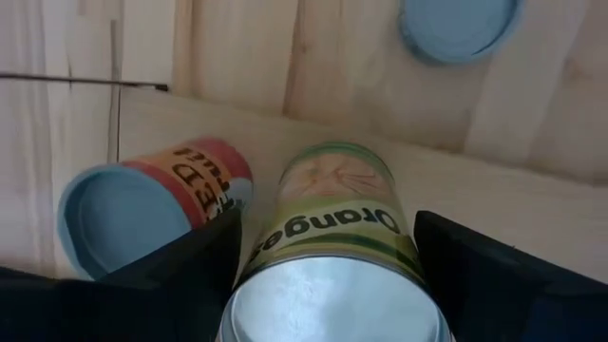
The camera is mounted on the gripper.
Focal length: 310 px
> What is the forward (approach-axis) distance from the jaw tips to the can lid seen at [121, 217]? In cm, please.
2.6
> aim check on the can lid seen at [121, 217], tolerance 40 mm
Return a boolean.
false
